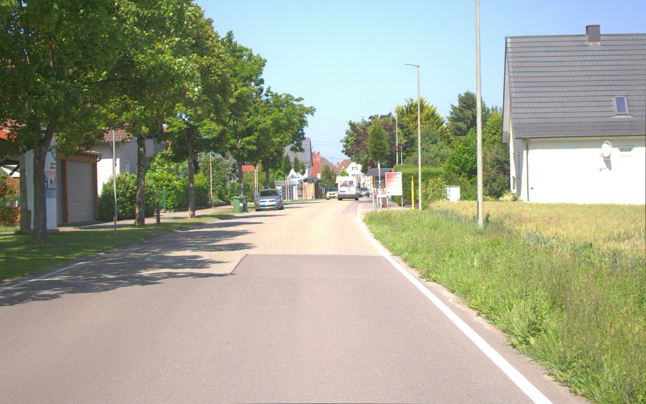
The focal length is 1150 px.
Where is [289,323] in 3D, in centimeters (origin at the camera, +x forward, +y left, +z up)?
(1259, 34, -136)

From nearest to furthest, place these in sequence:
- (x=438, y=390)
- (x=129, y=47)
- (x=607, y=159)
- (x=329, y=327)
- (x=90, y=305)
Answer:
(x=438, y=390), (x=329, y=327), (x=90, y=305), (x=129, y=47), (x=607, y=159)

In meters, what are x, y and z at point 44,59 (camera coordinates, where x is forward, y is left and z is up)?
(28.73, 6.89, 3.42)

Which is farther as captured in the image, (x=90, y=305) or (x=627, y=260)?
(x=627, y=260)

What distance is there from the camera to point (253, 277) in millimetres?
18733

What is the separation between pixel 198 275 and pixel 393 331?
8089 millimetres

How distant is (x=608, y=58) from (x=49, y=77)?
147 feet

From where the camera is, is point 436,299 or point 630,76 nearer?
point 436,299

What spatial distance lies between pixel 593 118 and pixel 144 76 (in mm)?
37960

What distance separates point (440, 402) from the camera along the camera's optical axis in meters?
8.05

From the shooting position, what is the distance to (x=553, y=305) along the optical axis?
1199cm

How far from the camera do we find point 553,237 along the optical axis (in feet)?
76.6

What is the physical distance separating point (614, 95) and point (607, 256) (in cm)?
4700

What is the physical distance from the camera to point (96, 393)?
8488 mm

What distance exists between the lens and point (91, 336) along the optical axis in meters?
11.7

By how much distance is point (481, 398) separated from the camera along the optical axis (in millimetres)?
8175

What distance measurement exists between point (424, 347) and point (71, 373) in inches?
127

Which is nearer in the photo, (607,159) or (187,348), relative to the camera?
(187,348)

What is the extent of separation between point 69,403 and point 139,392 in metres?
0.59

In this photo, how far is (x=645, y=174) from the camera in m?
62.2

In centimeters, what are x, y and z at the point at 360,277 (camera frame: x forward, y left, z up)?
(1874, -64, -128)

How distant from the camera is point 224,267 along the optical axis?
2096cm

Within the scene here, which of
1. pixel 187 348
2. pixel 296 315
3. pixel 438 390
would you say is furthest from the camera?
pixel 296 315
